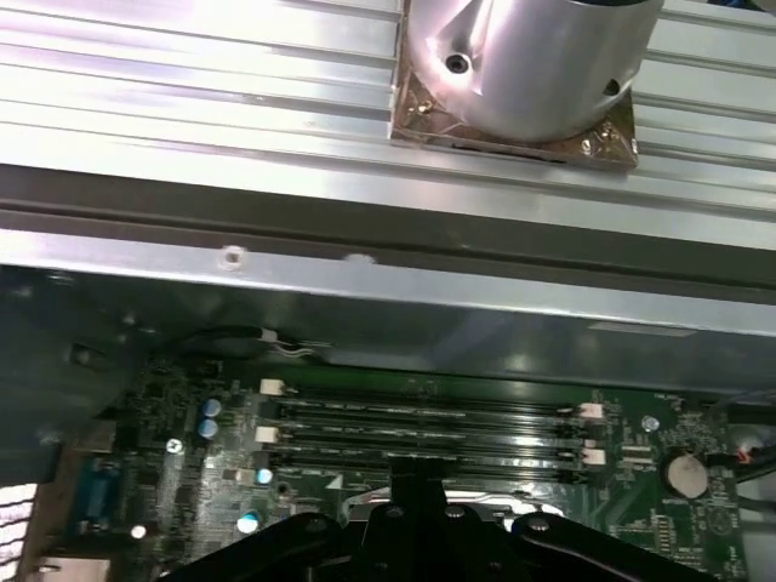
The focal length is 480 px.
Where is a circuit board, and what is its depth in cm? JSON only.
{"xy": [275, 443], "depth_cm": 20.8}
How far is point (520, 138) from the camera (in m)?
0.293
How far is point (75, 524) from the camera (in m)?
0.193
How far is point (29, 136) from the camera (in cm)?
27.2
